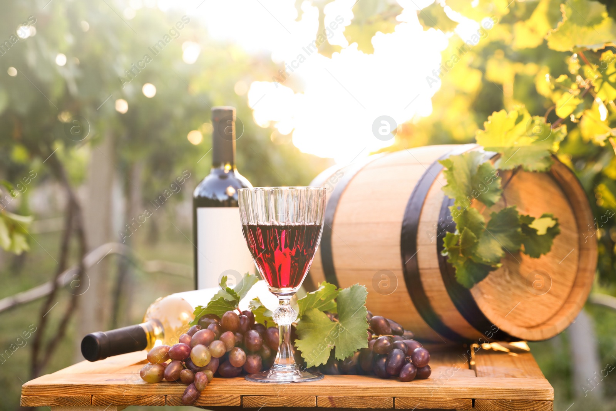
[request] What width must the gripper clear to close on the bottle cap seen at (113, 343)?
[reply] 2.6 centimeters
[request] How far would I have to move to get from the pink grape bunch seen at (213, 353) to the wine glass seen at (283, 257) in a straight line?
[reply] 11.9 centimeters
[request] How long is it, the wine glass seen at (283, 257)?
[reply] 19.6 centimeters
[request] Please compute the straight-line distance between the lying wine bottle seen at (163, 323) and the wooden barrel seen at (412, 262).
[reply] 29.5 centimeters
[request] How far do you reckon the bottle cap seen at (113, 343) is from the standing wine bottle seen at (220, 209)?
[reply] 25.1 centimeters
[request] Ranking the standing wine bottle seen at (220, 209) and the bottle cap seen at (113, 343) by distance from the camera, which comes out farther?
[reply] the standing wine bottle
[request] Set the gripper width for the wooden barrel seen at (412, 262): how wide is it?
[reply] 24.3 centimeters
